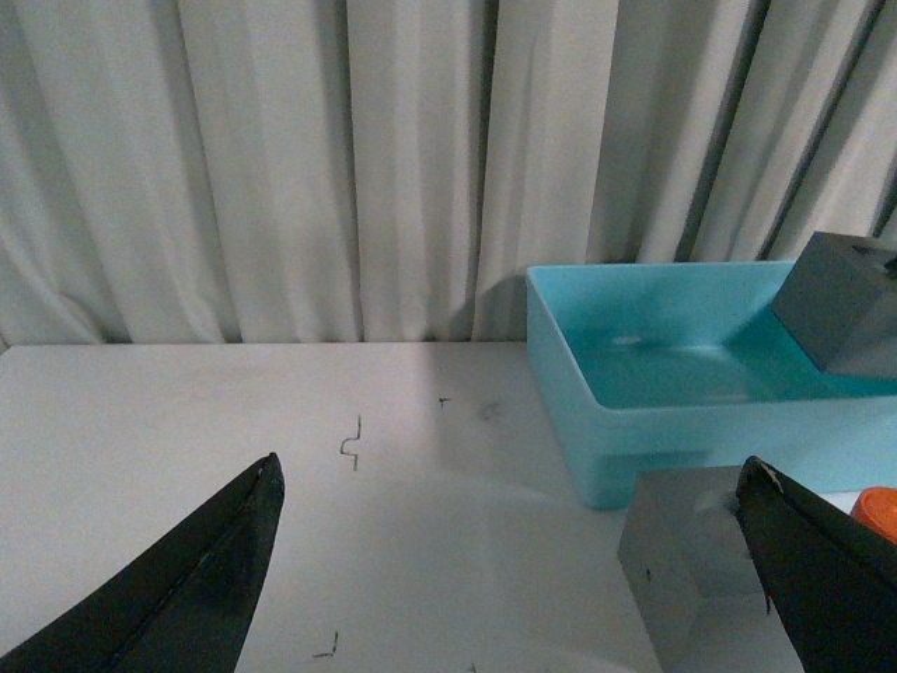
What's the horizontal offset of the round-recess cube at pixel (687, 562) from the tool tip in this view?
Right by 11.7 cm
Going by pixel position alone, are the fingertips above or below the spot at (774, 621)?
Above
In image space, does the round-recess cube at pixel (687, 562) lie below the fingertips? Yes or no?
Yes
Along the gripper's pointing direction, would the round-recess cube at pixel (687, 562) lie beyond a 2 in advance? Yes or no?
Yes
